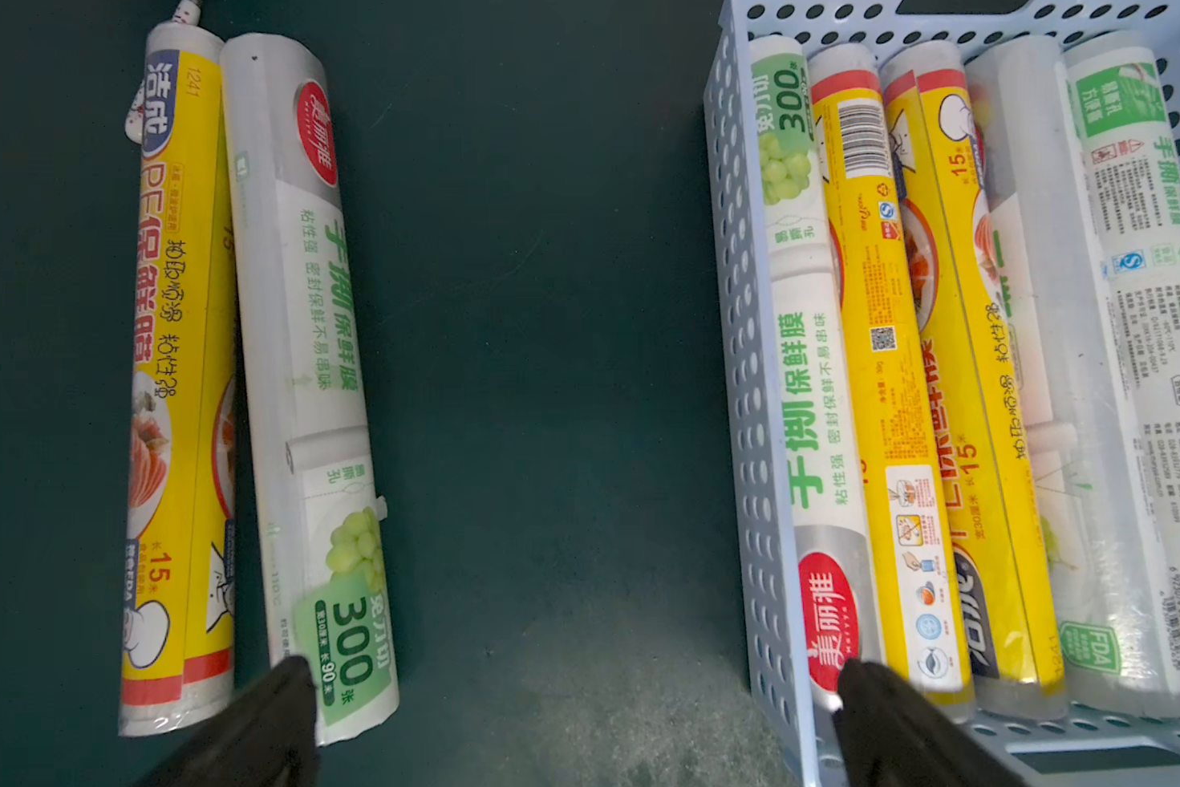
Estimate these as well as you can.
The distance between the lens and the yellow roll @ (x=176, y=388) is 24 cm.
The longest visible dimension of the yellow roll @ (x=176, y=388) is 30 cm.
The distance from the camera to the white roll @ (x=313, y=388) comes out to 23 cm.
